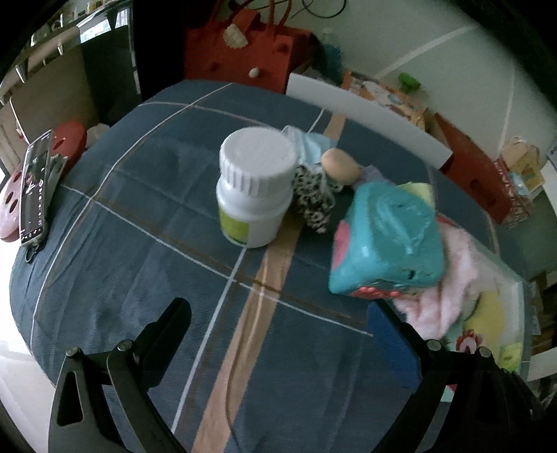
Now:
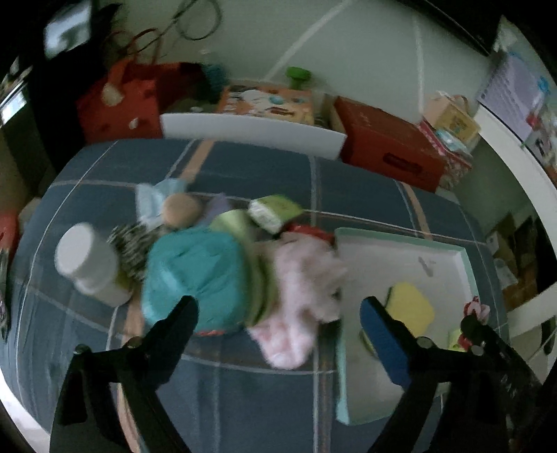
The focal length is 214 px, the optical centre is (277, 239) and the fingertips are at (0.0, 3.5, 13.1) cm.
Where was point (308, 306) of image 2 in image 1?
[472, 282]
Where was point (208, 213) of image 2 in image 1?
[366, 179]
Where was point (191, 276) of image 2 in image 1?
[413, 229]
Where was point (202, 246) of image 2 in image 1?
[414, 205]
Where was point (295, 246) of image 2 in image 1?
[460, 231]
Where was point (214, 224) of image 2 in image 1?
[411, 190]
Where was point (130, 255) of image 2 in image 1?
[308, 190]
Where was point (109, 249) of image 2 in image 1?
[293, 175]
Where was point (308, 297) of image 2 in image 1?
[473, 273]
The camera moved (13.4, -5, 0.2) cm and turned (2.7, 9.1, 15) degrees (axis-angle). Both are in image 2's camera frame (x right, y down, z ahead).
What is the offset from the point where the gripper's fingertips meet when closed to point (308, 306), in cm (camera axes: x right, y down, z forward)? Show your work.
Same point in image 1: (472, 282)
Lens distortion: too large to triangulate
Depth by eye ≈ 15.4 cm
Right of the camera ≈ 2.3 cm
Down from the camera ≈ 5.0 cm
Offset = (right, down, depth) − fingertips = (2.3, 5.0, 15.4) − (0.0, 3.5, 13.1) = (2.3, 1.5, 2.3) cm
Would closing now pinch that exact spot? no
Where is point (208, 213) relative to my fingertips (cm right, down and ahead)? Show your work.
Same point in image 1: (366, 179)
Lens distortion: too large to triangulate
Depth by eye ≈ 25.4 cm
Right of the camera ≈ -8.6 cm
Down from the camera ≈ -3.2 cm
Offset = (right, down, depth) − fingertips = (-8.6, -3.2, 25.4) − (0.0, 3.5, 13.1) = (-8.6, -6.7, 12.3) cm
Would closing now pinch that exact spot? no
